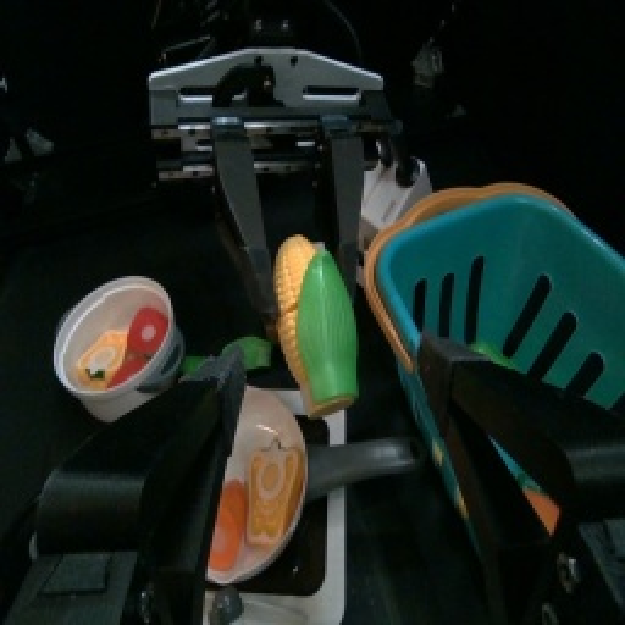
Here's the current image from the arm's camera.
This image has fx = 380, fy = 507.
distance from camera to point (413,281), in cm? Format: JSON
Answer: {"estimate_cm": 33.5}
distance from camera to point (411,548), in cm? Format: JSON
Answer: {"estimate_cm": 31.7}
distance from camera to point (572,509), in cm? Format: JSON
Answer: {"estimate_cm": 7.2}
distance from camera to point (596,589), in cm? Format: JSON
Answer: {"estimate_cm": 6.7}
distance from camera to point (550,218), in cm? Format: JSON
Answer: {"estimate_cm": 31.7}
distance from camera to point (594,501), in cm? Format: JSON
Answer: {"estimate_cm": 7.1}
